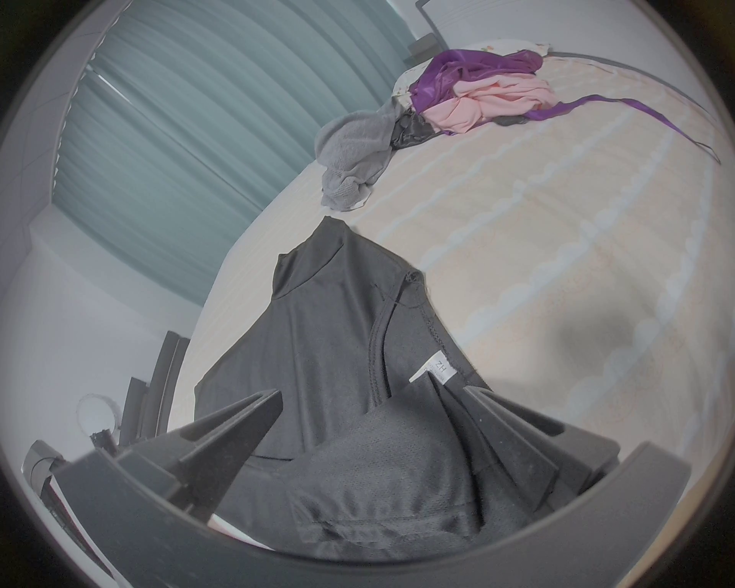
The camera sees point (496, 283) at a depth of 0.13m.
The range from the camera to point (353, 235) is 0.25m.
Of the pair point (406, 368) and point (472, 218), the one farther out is point (472, 218).
